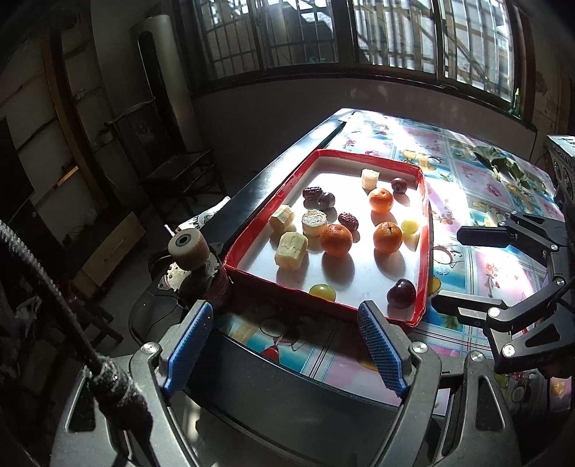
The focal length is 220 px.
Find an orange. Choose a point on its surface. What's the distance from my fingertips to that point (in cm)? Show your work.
Where the fingertips would meet: at (284, 300), depth: about 13.1 cm
Orange: at (336, 240), depth: about 22.9 cm
Ahead = object depth - fingertip depth = 22.9 - 13.1 = 9.8 cm
Right of the fingertips: about 5.4 cm
Down from the fingertips: about -3.7 cm
Straight-line distance = sqrt(ahead^2 + right^2 + down^2) = sqrt(9.8^2 + 5.4^2 + (-3.7)^2) = 11.8 cm
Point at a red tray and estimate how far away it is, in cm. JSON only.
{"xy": [248, 261], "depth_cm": 26.4}
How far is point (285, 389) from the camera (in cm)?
15.6
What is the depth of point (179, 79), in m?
1.285
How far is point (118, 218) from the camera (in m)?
1.265
